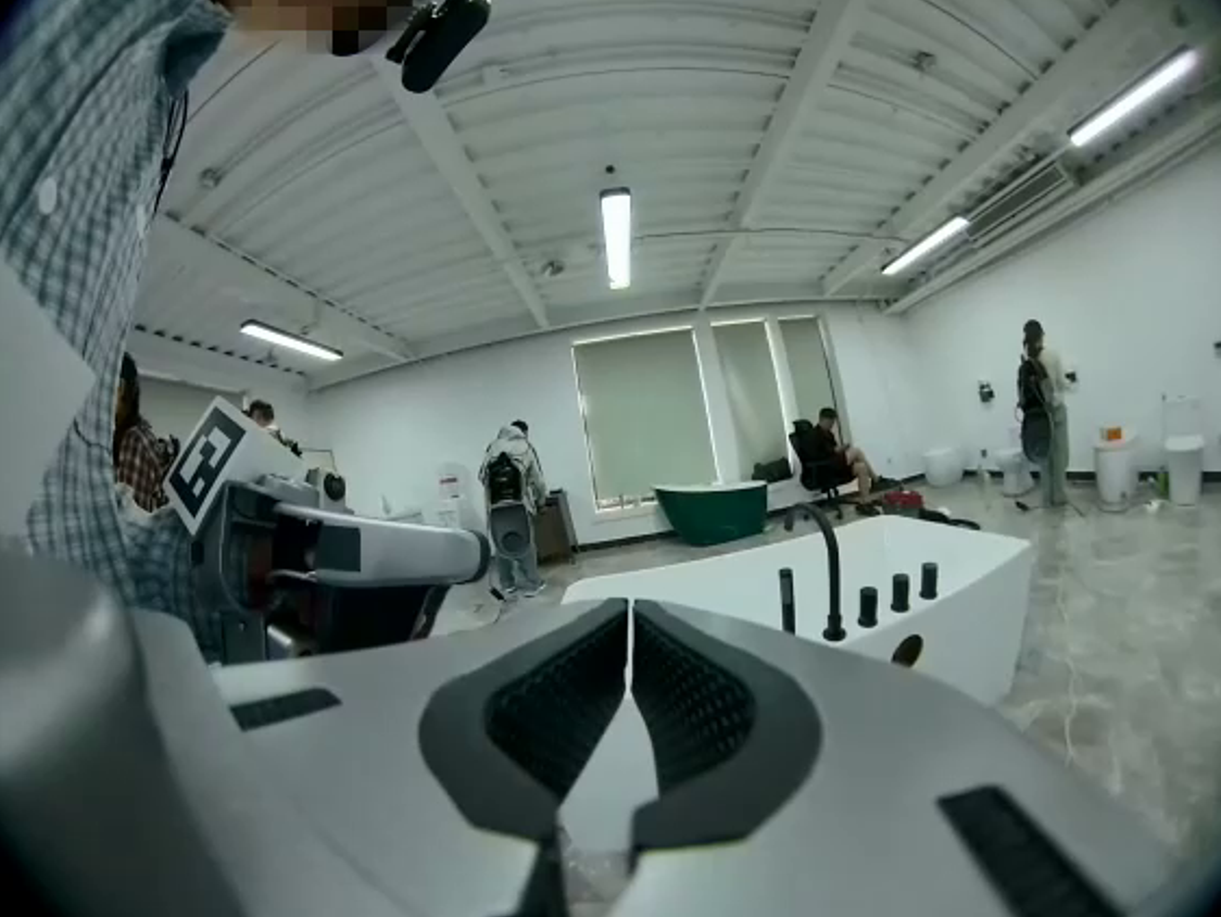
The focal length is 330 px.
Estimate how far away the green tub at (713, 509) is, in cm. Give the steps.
True size ≈ 115.5 cm
Edges: (665, 516), (767, 510)
Size in pixels = √((767 − 665)² + (516 − 510)²) = 102 px
Distance = focal length × true size ÷ size in pixels = 330 × 115.5 ÷ 102 = 373.7 cm
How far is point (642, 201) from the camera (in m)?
2.297
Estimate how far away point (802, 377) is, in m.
4.304
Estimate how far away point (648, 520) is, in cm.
409.8
